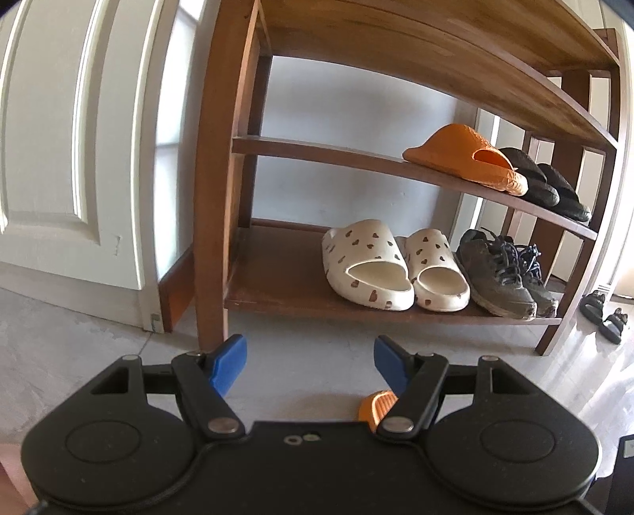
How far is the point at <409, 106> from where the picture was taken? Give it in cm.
I'd estimate 59.1 centimeters.
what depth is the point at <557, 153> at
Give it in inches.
Looks like 18.2 inches.
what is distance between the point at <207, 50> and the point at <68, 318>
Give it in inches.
19.0 inches
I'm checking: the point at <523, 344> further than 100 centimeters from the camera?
No
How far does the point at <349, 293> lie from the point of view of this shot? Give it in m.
Roughly 0.365 meters from the viewpoint.
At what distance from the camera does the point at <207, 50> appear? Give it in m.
Approximately 0.338 meters.
